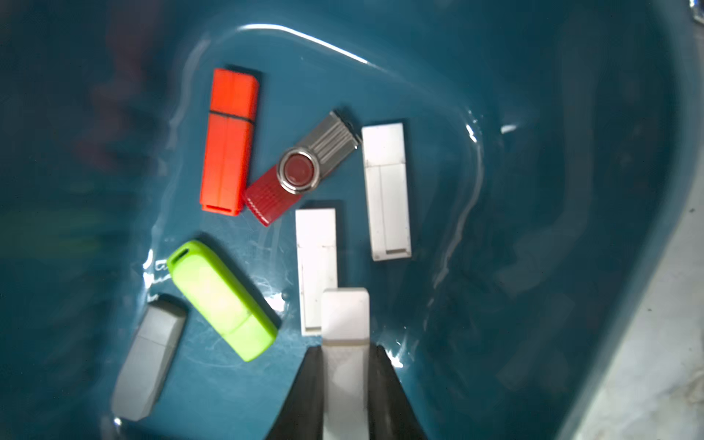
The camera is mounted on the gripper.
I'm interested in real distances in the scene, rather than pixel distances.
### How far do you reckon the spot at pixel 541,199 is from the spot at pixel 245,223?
11.8 centimetres

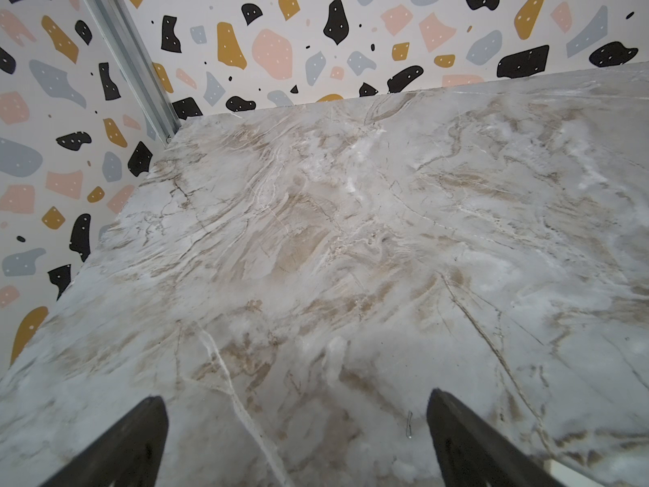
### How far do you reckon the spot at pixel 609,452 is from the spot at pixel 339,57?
42.9 centimetres

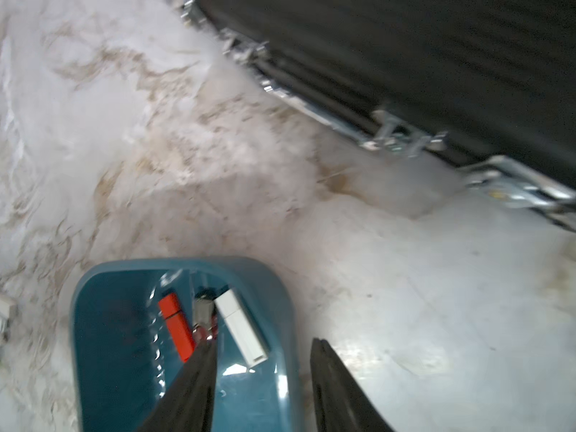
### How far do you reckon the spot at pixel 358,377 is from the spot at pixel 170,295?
16.0 centimetres

